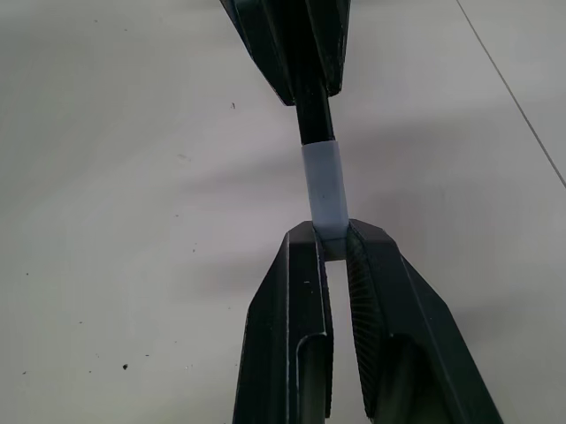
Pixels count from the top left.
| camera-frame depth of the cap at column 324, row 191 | 9.3cm |
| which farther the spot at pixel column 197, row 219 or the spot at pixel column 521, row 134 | the spot at pixel column 521, row 134 |
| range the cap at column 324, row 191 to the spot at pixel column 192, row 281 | 9.1cm |
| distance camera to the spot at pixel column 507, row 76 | 21.9cm |
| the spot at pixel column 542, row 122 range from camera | 20.9cm |
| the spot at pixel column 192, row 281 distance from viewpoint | 15.9cm |
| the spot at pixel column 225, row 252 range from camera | 16.5cm |
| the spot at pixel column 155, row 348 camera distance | 14.6cm |
